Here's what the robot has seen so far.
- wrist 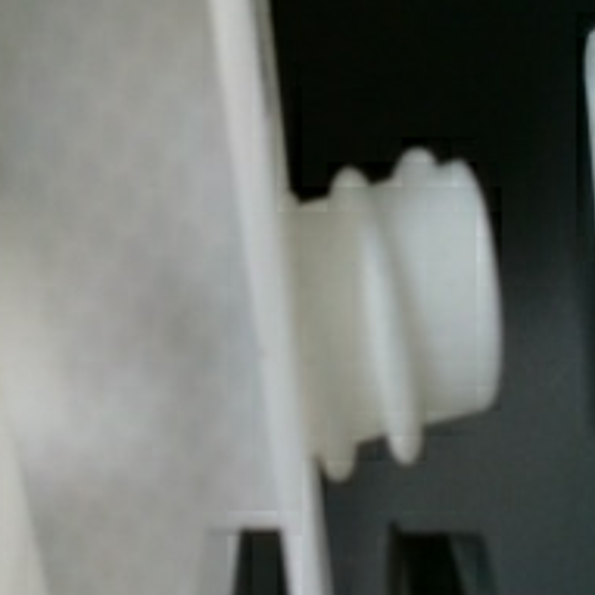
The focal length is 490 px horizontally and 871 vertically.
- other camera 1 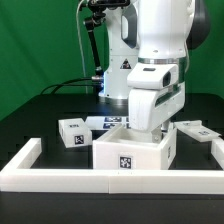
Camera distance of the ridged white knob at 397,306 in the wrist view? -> From where the picture was taken, the ridged white knob at 397,306 in the wrist view is about 70 millimeters away.
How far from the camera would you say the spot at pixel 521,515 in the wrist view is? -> Along the camera's viewing axis, the spot at pixel 521,515 in the wrist view is 111 millimeters out.
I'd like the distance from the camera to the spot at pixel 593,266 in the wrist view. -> From the lens, the spot at pixel 593,266 in the wrist view is about 100 millimeters away.
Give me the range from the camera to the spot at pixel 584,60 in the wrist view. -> Looking through the camera, the spot at pixel 584,60 in the wrist view is about 93 millimeters away.
